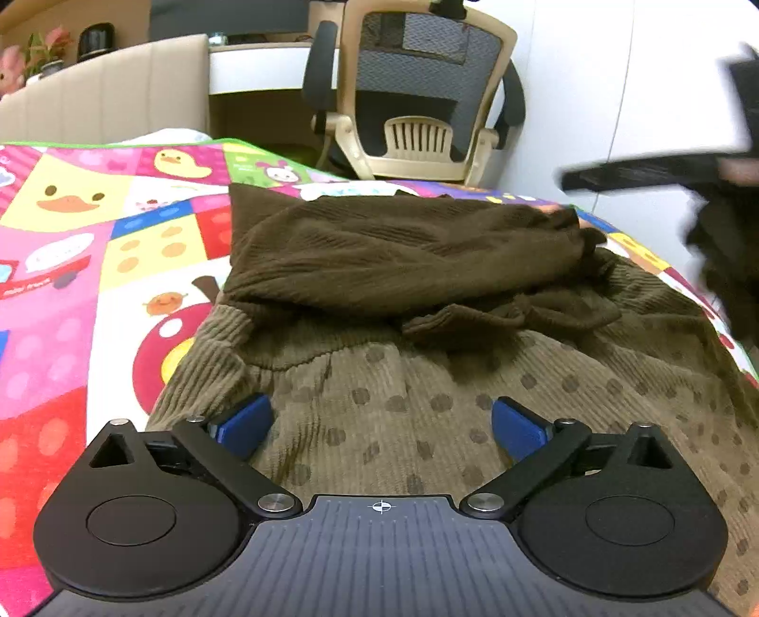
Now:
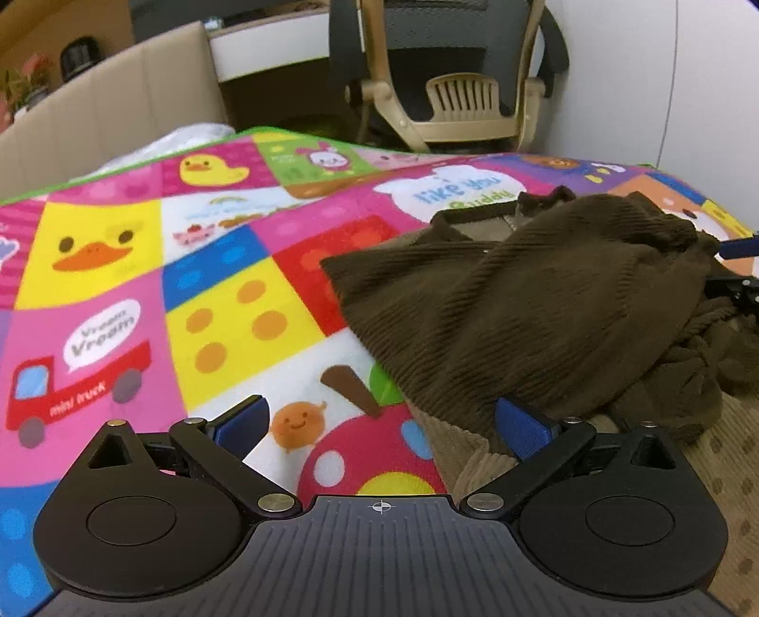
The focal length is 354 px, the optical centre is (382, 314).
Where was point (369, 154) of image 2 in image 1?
[320, 177]
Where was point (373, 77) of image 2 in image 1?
[339, 111]
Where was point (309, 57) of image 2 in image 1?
[290, 86]
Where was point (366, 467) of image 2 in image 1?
[194, 331]
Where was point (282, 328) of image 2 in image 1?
[180, 253]
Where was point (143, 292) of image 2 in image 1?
[98, 230]
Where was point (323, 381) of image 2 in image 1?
[192, 283]
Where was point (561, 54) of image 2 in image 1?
[518, 108]
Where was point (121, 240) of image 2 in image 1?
[94, 198]
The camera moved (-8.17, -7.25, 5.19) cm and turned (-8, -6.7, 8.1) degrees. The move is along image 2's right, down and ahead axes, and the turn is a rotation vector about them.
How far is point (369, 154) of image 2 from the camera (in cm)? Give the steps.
In image 1: (320, 177)
Lens distortion: too large to triangulate
Depth by eye: about 67.5 cm
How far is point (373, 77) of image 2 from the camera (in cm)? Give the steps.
In image 1: (339, 111)
Lens distortion: too large to triangulate
Depth by eye: about 67.9 cm
